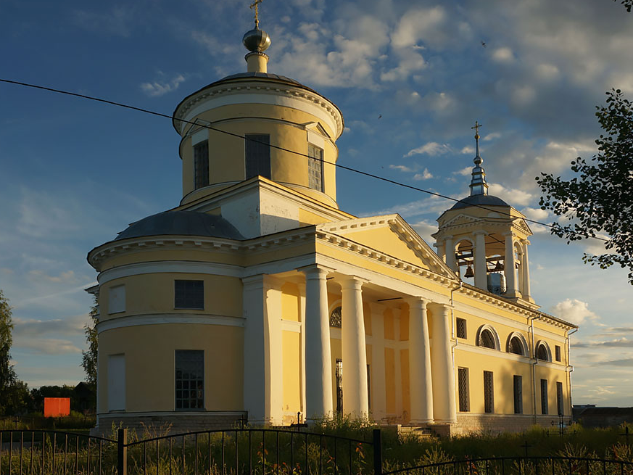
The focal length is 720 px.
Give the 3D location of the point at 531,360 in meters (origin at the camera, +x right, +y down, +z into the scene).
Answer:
(10.85, 6.23, 36.17)

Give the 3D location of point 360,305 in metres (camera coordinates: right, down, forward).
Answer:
(1.31, 2.05, 21.53)

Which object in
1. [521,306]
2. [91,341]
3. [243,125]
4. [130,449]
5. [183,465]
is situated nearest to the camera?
[183,465]

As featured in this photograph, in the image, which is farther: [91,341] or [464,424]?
[91,341]

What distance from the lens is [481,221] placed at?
3547 centimetres

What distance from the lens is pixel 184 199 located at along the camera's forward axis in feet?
86.6

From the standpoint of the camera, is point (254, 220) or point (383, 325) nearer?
point (254, 220)

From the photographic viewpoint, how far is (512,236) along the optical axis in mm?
35911

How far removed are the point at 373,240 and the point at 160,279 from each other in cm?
695

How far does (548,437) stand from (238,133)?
14.1 metres

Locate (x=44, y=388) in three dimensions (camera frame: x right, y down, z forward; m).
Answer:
(-22.32, 12.38, 58.60)

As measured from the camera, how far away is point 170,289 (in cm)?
2056

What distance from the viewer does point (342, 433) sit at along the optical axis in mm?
17486

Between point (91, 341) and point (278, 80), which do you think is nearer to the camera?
point (278, 80)

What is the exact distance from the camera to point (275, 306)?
21.2 meters

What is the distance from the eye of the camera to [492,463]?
46.1 feet

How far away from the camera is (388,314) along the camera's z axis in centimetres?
2752

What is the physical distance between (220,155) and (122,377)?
8.60 m

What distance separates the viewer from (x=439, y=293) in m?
26.4

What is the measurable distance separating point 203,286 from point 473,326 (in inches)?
562

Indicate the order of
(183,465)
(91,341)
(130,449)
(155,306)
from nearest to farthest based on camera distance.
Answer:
1. (183,465)
2. (130,449)
3. (155,306)
4. (91,341)

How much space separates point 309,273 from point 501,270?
20200 mm

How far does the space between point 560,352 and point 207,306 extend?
88.9 ft
